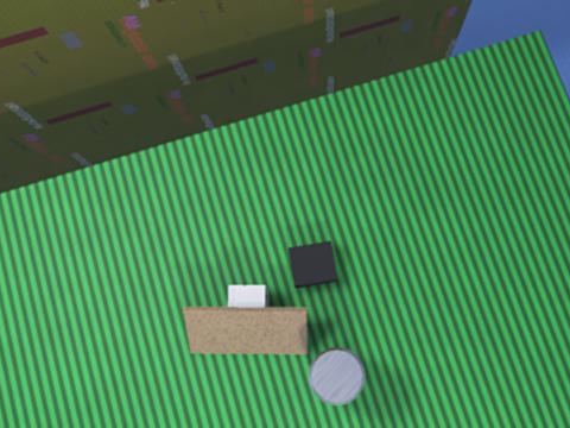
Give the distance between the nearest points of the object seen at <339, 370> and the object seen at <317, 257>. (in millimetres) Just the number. 96
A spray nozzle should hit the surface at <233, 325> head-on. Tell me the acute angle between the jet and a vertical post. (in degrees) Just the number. 48
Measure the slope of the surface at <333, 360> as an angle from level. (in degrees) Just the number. 0
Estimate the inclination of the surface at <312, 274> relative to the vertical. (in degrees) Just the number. 90
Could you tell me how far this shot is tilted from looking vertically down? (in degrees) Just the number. 13
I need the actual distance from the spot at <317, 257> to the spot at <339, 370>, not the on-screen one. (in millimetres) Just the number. 180
